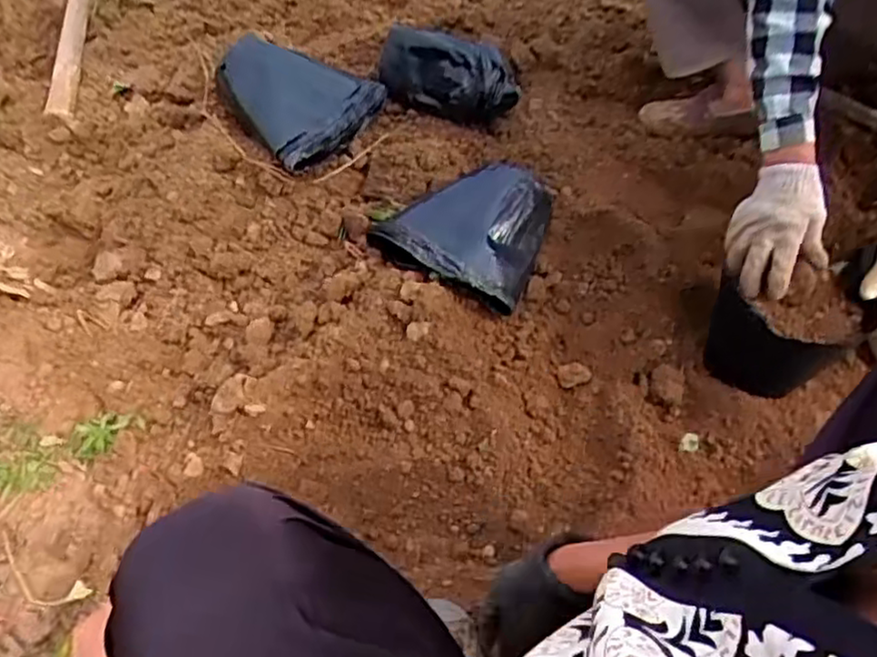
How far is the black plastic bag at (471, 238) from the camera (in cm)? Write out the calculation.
Edge pixels: (373, 223), (520, 300)
Actual size ≈ 21.8 cm
Size in pixels = √((520 - 373)² + (300 - 223)²) = 166 px
Focal length ≈ 700 px
Depth = focal length · actual size / size in pixels = 700 · 21.8 / 166 = 91.9 cm
